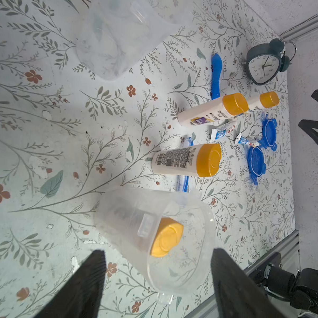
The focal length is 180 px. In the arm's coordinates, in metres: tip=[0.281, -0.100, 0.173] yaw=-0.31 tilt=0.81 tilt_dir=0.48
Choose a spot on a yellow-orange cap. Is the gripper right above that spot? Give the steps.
Yellow-orange cap: pixel (165, 237)
Going straight down, the gripper lands at: (163, 257)
Error right in the picture ≈ 0.038 m
Error up in the picture ≈ -0.011 m, after correcting for the viewing angle (in raw pixels, the point is above the landing spot)
Picture right, in the arm's axes = (cos(yaw), sin(yaw)) = (cos(-0.31), sin(-0.31)) = (0.952, -0.305)
Picture up, in the arm's axes = (-sin(yaw), cos(yaw)) = (0.305, 0.952)
Move = error right * picture right + error up * picture up = 0.038 * (0.952, -0.305) + (-0.011) * (0.305, 0.952) = (0.033, -0.022) m
Goal = tip + move = (0.281, -0.100) + (0.033, -0.022) = (0.314, -0.122) m
Length of the move = sqrt(0.033^2 + (-0.022)^2) = 0.040 m
Lined up (within 0.02 m)? 0.040 >= 0.02, so no
